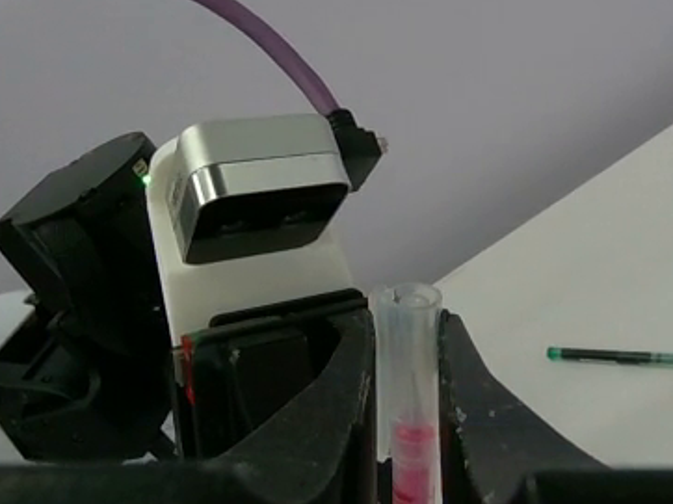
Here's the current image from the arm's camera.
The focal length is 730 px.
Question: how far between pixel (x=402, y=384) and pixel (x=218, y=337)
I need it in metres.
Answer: About 0.074 metres.

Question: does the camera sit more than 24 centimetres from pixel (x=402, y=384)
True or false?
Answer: False.

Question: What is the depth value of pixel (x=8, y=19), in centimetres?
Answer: Pixel (x=8, y=19) sits about 60.2 centimetres away.

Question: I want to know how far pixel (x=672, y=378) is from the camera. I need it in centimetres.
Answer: Somewhere near 49.6 centimetres.

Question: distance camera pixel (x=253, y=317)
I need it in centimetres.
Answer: Depth: 21.4 centimetres.

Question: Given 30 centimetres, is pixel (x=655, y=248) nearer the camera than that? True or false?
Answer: False.

